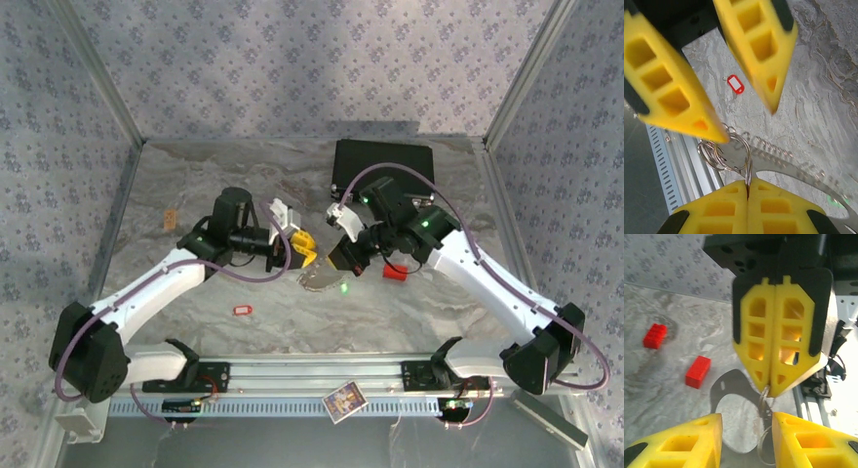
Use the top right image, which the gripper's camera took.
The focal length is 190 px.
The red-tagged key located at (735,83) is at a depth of 39 cm.
